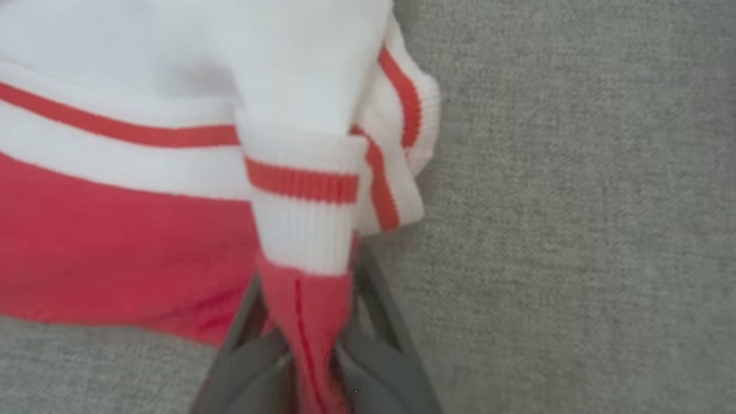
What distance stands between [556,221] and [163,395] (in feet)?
0.269

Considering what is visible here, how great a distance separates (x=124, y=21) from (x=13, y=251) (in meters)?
0.050

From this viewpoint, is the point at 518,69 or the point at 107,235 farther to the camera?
the point at 518,69

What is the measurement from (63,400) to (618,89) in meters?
0.130

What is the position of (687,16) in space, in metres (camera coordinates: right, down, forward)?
(0.074, -0.044, 0.144)

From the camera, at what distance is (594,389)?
10.9 centimetres

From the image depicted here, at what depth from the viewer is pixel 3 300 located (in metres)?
0.122

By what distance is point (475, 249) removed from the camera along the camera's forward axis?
121 millimetres

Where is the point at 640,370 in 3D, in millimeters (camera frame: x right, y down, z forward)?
(47, 28, 109)

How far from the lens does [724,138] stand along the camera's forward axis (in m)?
0.128

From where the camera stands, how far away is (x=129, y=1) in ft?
0.358

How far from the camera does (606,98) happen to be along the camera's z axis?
0.440 feet

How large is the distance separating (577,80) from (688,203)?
35 millimetres

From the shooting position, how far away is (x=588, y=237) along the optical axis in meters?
0.120

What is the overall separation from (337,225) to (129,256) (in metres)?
0.052

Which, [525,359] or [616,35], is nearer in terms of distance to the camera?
[525,359]

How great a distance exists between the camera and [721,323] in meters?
0.112

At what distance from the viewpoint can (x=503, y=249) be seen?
0.120 meters

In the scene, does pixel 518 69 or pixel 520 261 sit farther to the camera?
pixel 518 69

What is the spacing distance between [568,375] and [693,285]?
0.095 ft

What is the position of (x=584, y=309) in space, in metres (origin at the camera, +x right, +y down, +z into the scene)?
(0.039, 0.019, 0.114)
